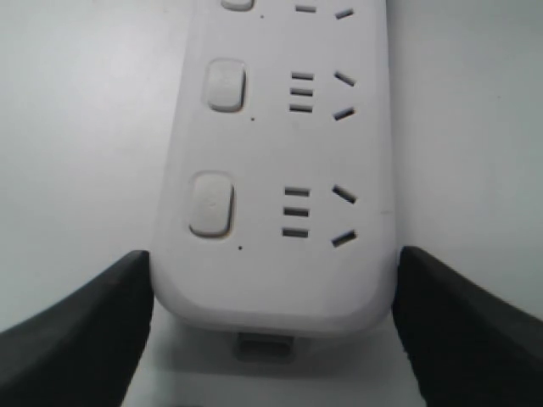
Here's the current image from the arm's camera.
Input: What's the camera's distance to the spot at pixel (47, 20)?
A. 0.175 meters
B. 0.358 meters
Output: A. 0.175 meters
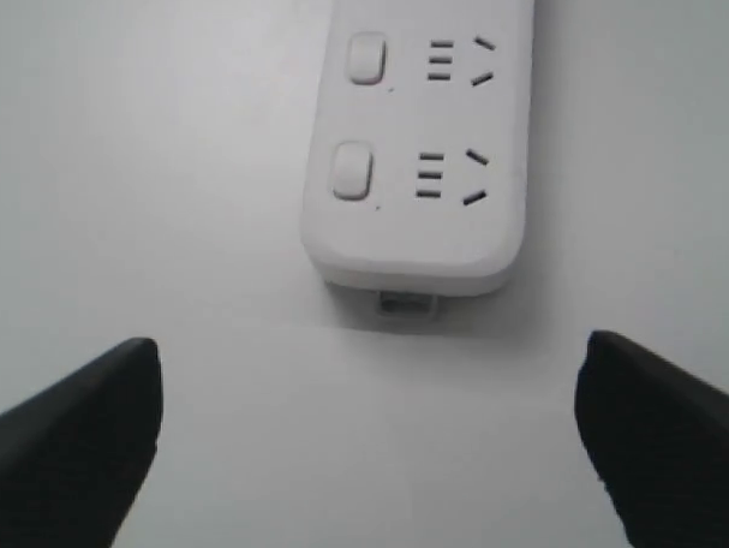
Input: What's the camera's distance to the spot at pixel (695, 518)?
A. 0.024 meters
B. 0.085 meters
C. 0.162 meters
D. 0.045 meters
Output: B. 0.085 meters
